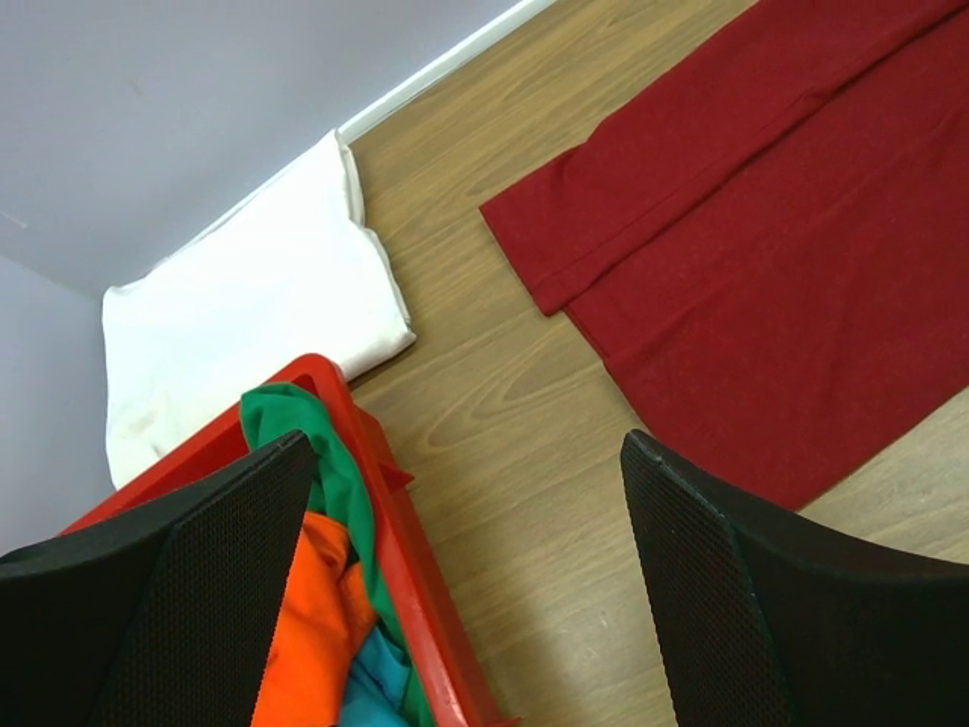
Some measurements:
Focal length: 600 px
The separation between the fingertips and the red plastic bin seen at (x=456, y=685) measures 146 mm.
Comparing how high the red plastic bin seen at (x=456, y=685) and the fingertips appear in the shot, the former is lower.
